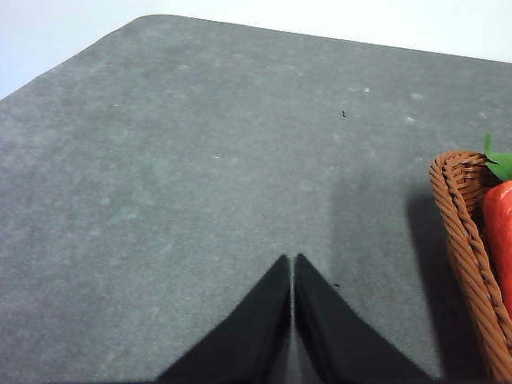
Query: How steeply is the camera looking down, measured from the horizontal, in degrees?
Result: 38
